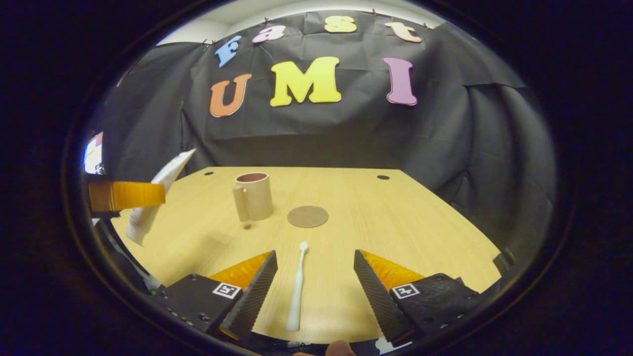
- i need the depth for the toothbrush at (297, 287)
- Maybe 15.7 centimeters.
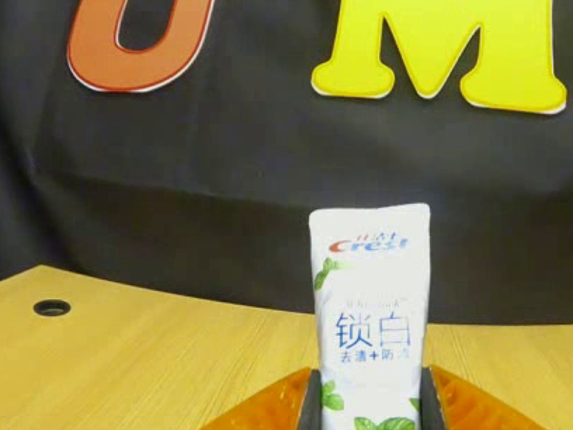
- i need the depth for pixel (142, 76)
- Maybe 60.2 centimeters.
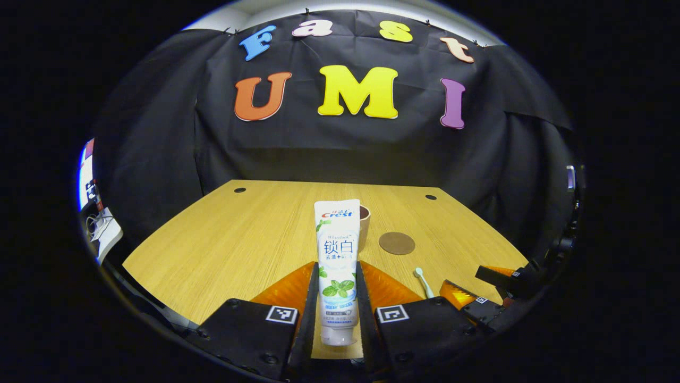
- i need the depth for the table at (239, 244)
- Maybe 32.4 centimeters.
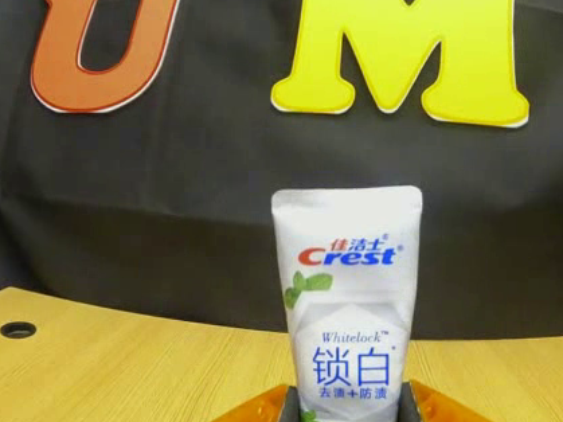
- i need the depth for the wooden desktop at (35, 391)
- Maybe 34.7 centimeters.
